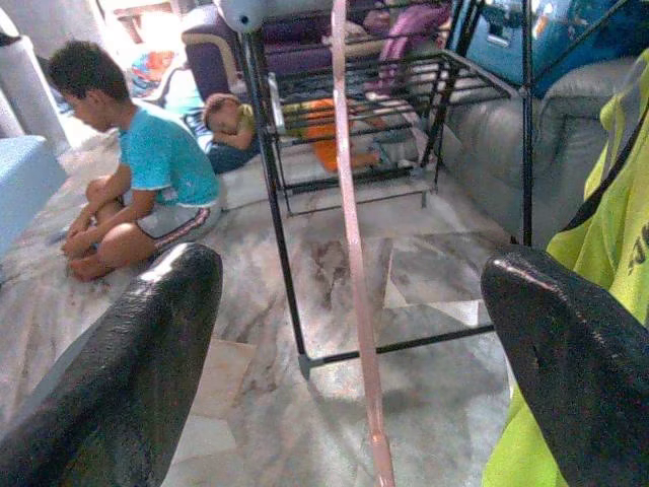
**How far are the spot at pixel (x=139, y=384) and the spot at pixel (x=61, y=63) from each other? Answer in inches. Tell me briefly.**
Approximately 52.0 in.

**How far would I have to move to get from the spot at pixel (x=83, y=100) to the spot at pixel (x=452, y=270) in a straight line? Answer in inches. Tell me briefly.**
Estimated: 44.3 in.

**Which has more distance from the camera: the spot at pixel (x=139, y=384) or the spot at pixel (x=83, y=100)? Tell me briefly.**
The spot at pixel (x=83, y=100) is more distant.

**Give the depth of the spot at pixel (x=452, y=270) relative to the camera. Answer in inches. Tell me briefly.**
It's 46.6 in away.

**Is the spot at pixel (x=19, y=299) nearer to the camera than the spot at pixel (x=171, y=417), or the other way round? Tell me briefly.**
the spot at pixel (x=171, y=417)

**Camera distance of the spot at pixel (x=61, y=63)? Answer in inches. Tell me briefly.**
The depth is 42.6 in.

**Can you tell how far the spot at pixel (x=131, y=116) is from the camera? Answer in inches. Tell me briefly.**
Somewhere near 47.0 in.

